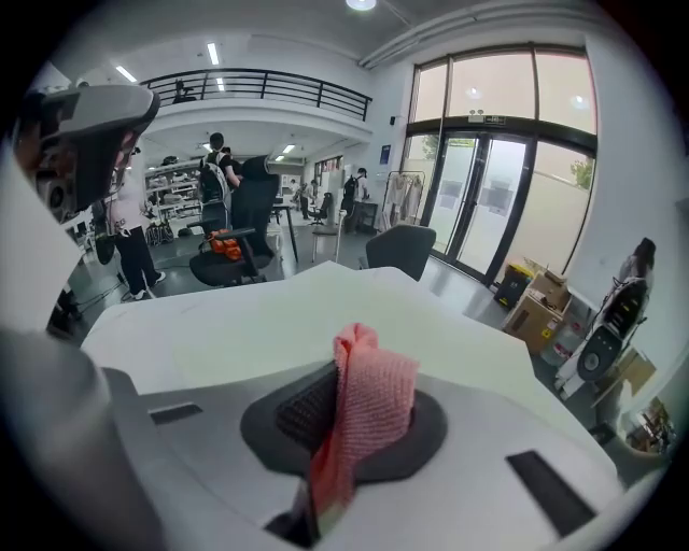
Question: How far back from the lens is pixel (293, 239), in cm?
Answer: ~202.1 centimeters.

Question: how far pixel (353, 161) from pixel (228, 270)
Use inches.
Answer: ~190.0 inches.

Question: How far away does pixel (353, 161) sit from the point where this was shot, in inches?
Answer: ~164.2 inches.

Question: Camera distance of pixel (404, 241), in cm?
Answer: ~86.8 centimeters.

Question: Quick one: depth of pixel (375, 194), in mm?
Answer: ~3730 millimeters.

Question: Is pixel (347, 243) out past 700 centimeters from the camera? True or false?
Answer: False.

